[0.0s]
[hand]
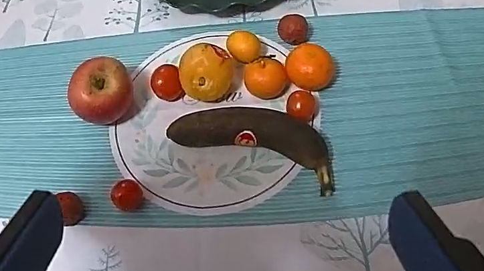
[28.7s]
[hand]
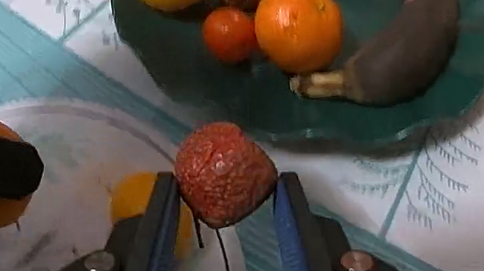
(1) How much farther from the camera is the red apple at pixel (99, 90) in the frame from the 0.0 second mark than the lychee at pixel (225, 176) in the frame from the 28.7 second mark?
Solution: 25.6 centimeters
